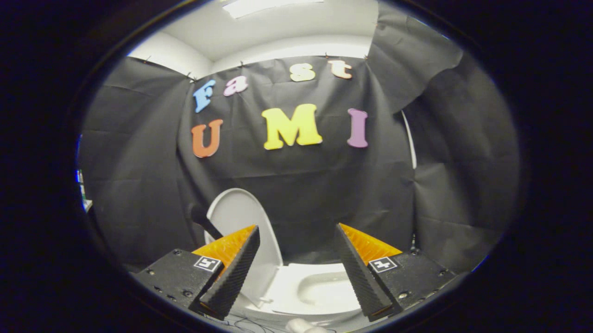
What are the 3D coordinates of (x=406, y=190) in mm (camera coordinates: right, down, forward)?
(781, 183, 883)

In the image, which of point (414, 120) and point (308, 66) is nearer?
point (414, 120)

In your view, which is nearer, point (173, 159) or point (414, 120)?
point (414, 120)

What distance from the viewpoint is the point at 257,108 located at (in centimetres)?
104.7

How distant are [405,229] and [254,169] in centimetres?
125.7

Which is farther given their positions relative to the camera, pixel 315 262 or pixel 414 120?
pixel 315 262

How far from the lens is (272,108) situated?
1.036 m

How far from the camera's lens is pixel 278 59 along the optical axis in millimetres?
1051

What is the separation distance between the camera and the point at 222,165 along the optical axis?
3.492 feet

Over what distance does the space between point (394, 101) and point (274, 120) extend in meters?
0.887

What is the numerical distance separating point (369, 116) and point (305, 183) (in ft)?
2.449

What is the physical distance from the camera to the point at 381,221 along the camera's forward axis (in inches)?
38.00

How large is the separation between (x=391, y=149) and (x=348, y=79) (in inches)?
29.26

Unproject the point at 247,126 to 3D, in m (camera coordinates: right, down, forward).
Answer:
(-0.407, -0.376, 1.051)

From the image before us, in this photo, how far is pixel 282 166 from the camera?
3.391 feet

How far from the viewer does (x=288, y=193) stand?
1035 millimetres

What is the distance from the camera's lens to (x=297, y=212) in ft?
3.399

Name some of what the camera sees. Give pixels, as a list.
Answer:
- white wall (172, 53)
- bright light panel (267, 6)
- cloth (417, 51)
